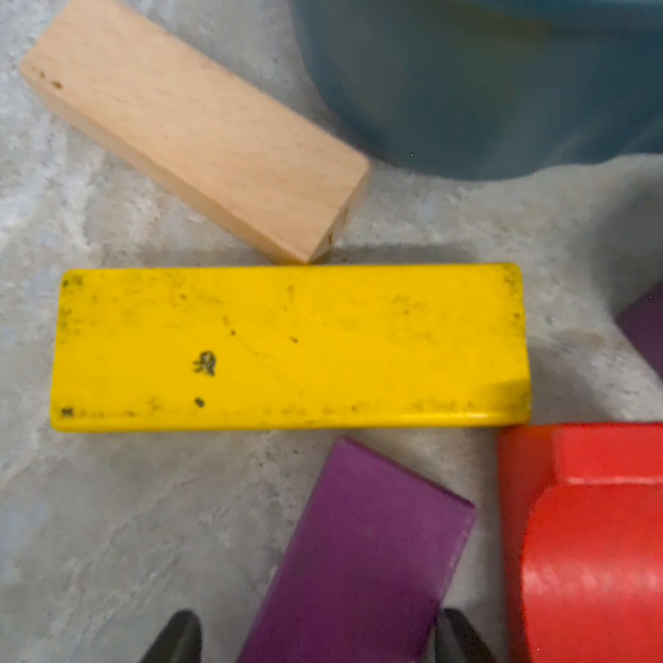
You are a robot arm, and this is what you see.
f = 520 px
Measuring in pixels up from the bottom edge of the photo, is the yellow bar at a lesser height than the red arch block located at x=600, y=488?
no
Poking the red arch block located at x=600, y=488 so it moves toward the image's vertical centre line: right or left side?
right
Cutting the photo along a vertical line between the red arch block located at x=600, y=488 and the yellow bar, which half, right or left, would the red arch block located at x=600, y=488 end up in?
right
